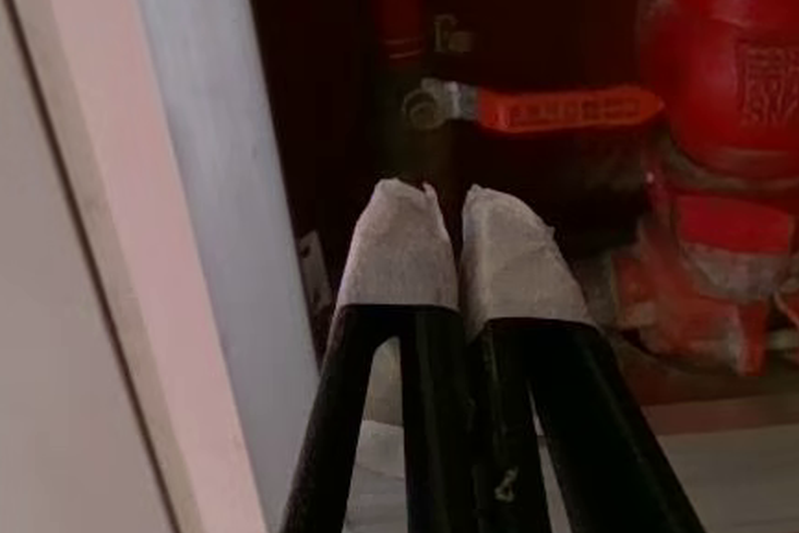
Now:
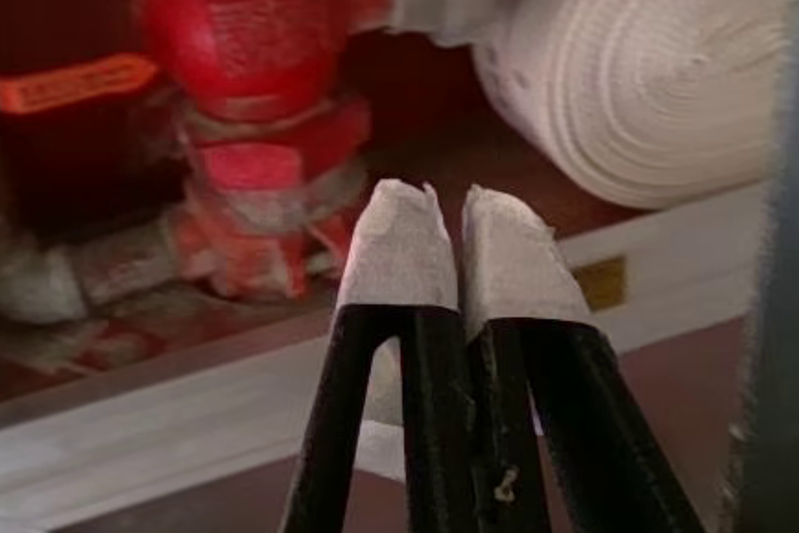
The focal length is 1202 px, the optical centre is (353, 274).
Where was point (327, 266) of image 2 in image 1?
[788, 344]
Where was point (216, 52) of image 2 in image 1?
[735, 97]
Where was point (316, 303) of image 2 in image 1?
[768, 386]
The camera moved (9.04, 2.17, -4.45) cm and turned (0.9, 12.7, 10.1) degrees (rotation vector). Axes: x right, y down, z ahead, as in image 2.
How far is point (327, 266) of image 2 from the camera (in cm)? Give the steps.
In image 1: (788, 344)
Lens distortion: small
Corrected for the turn = (788, 344) rotated by (-0.9, -12.7, -10.1) degrees = (513, 308)
Parallax in x = 513 - 327 = 186 px
Pixels from centre = 513 - 353 = 160 px
Depth = (focal length * move right - pixels from centre * move ahead) / parallax = (1202 * 9.04 - 160 * (-4.45)) / 186 = (10866.08 - (-712)) / 186 = 11578.08 / 186 = 62.2 cm
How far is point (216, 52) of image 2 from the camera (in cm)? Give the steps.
In image 1: (735, 97)
Lens distortion: small
Corrected for the turn = (735, 97) rotated by (-0.9, -12.7, -10.1) degrees = (424, 84)
Parallax in x = 424 - 216 = 208 px
Pixels from centre = 424 - 353 = 71 px
Depth = (focal length * move right - pixels from centre * move ahead) / parallax = (1202 * 9.04 - 71 * (-4.45)) / 208 = (10866.08 - (-315.95)) / 208 = 11182.03 / 208 = 53.8 cm
